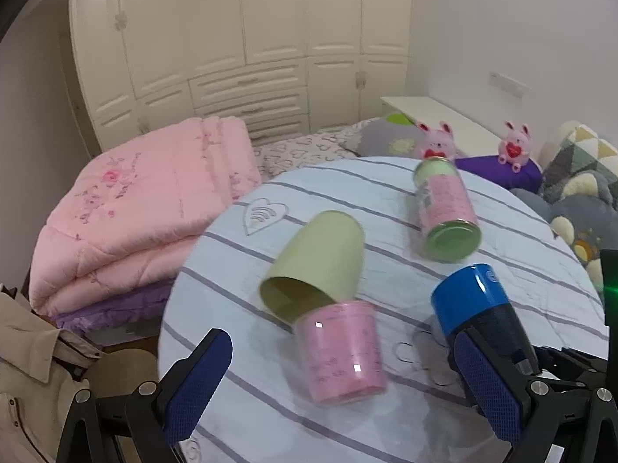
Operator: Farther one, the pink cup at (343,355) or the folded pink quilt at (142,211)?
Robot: the folded pink quilt
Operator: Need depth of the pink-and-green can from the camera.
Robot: roughly 265 mm
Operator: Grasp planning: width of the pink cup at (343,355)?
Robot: roughly 57 mm
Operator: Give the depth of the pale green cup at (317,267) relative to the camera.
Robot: roughly 206 mm
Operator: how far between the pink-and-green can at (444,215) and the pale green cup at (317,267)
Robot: roughly 147 mm
